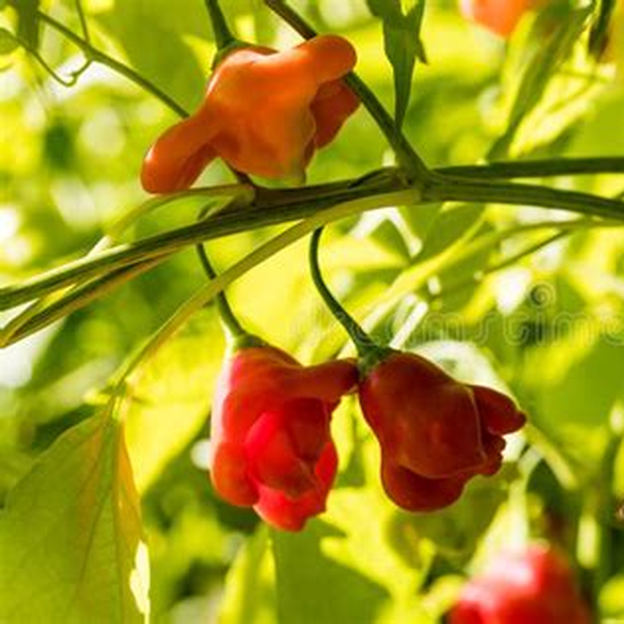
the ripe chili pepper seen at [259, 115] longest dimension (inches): 2.4
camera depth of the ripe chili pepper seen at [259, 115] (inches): 22.3
